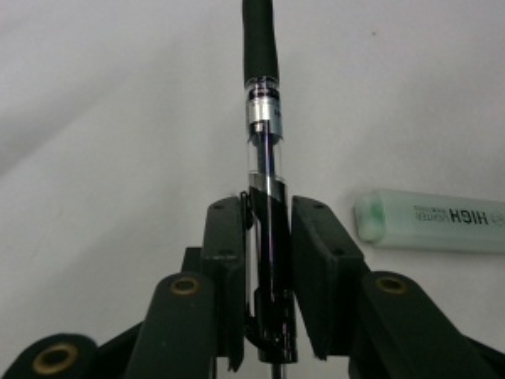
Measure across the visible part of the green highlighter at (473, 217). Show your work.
Real size: about 2.3 cm
Edges: (472, 249), (475, 199)
Size in the image = sqrt((475 - 472)^2 + (249 - 199)^2) = 50 px
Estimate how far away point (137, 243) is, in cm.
14.6
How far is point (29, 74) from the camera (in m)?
0.17
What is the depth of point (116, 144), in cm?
16.3
